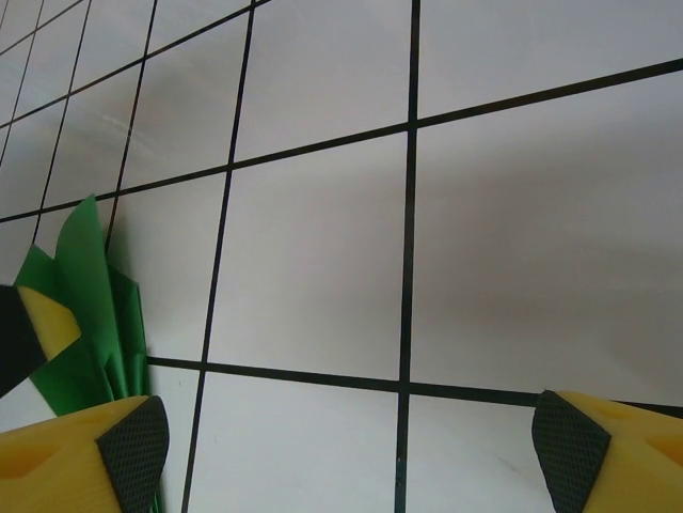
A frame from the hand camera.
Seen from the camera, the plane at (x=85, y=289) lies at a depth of 9.8 in.
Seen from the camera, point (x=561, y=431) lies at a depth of 3.2 in.
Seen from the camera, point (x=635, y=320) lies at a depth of 4.6 in.
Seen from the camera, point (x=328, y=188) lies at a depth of 7.2 in.
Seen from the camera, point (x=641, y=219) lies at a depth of 4.8 in.
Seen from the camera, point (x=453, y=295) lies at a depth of 5.7 in.
